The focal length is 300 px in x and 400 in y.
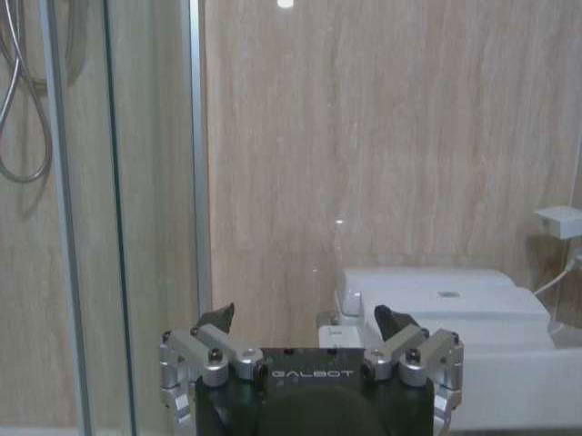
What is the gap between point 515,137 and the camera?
83.6 centimetres

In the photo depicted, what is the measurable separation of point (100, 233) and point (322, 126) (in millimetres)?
678

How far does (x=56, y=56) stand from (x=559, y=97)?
1193 millimetres

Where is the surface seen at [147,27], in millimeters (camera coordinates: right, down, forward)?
(-369, -368, 723)

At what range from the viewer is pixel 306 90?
0.815 meters

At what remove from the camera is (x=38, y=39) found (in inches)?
30.50

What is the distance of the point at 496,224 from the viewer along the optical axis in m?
0.874

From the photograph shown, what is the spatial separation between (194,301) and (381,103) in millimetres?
675

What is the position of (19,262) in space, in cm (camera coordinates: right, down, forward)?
(-81.0, 8.0, 85.4)

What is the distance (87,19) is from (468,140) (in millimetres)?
1078

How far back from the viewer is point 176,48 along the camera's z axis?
0.752 metres

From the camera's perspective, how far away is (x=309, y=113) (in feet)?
2.699

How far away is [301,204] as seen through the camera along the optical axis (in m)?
0.859

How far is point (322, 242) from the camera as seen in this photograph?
2.876 feet

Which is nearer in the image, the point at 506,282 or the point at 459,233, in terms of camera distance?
the point at 506,282

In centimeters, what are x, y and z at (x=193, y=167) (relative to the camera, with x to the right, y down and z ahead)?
(-28.4, -11.8, 80.8)

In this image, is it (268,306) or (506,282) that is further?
(268,306)

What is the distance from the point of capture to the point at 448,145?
2.748 feet

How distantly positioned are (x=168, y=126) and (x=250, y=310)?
0.453m

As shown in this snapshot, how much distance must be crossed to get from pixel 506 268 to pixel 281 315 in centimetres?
69.4
